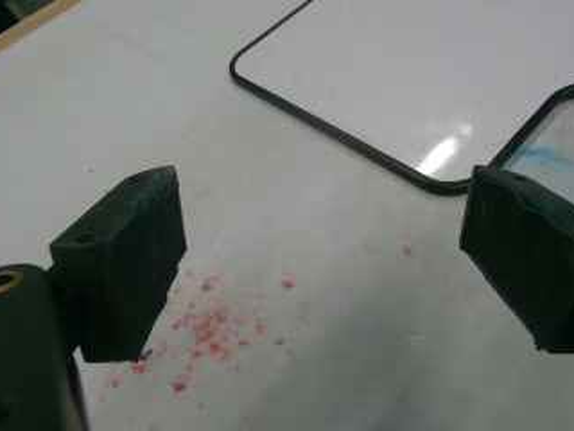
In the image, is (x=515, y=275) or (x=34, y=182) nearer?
(x=515, y=275)

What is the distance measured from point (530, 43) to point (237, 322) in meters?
0.180

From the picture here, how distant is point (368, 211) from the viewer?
15.2 cm

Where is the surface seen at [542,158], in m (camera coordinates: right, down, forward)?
(0.098, -0.022, 0.144)

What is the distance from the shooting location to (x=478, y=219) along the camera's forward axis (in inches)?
3.70

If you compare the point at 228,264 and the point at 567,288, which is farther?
the point at 228,264

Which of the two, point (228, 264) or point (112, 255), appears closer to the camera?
point (112, 255)

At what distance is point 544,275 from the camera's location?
7.4 centimetres

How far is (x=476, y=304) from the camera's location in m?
0.122

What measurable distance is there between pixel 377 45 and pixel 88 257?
0.183 m

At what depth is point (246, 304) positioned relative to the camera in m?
0.143

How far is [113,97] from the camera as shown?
0.799ft

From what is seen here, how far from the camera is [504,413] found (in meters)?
0.105

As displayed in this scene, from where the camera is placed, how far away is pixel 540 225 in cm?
7.4

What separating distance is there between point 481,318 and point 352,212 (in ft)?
0.194

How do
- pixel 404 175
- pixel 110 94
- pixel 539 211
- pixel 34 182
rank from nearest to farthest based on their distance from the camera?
1. pixel 539 211
2. pixel 404 175
3. pixel 34 182
4. pixel 110 94

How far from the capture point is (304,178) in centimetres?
16.9

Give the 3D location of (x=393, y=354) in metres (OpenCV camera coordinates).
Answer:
(0.034, 0.044, 0.120)

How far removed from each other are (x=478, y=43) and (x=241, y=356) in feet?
0.583

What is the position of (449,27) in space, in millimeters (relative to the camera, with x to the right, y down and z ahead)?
(84, -97, 196)

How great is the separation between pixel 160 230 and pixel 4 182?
0.597 feet

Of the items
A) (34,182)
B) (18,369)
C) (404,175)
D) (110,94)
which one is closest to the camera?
(18,369)

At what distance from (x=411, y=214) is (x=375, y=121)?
5.1 centimetres
